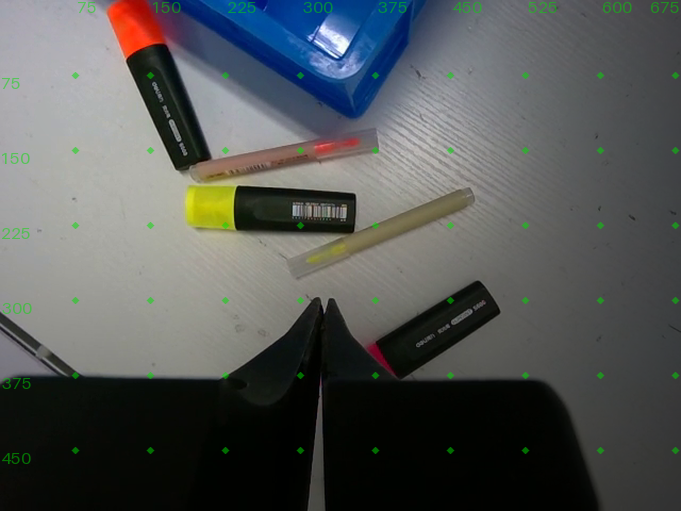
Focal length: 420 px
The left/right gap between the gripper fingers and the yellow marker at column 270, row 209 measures 3.6 cm left.
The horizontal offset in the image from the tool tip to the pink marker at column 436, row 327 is 6.3 cm right.
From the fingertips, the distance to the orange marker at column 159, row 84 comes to 19.2 cm.
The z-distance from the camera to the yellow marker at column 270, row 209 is 25.0 cm.
